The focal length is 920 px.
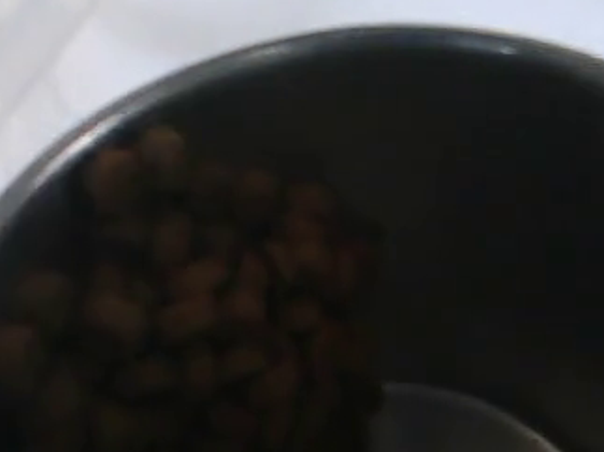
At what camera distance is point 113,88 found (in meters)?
0.417

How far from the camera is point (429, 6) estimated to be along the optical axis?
0.372 m

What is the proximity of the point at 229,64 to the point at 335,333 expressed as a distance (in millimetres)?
32

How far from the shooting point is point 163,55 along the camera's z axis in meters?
0.409

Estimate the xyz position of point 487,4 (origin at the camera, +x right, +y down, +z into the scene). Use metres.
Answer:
(0.074, -0.089, 0.365)

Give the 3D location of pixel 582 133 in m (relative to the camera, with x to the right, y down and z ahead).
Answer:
(0.030, -0.010, 0.097)

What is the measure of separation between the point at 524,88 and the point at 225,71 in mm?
32

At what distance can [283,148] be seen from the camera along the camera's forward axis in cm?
10.5

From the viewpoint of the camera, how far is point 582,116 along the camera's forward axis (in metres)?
0.096

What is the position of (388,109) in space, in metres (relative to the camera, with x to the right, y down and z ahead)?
(0.010, -0.013, 0.103)

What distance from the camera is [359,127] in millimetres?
105

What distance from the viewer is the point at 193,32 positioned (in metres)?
0.404

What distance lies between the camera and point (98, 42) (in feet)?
1.375

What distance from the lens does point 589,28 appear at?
35.5 centimetres
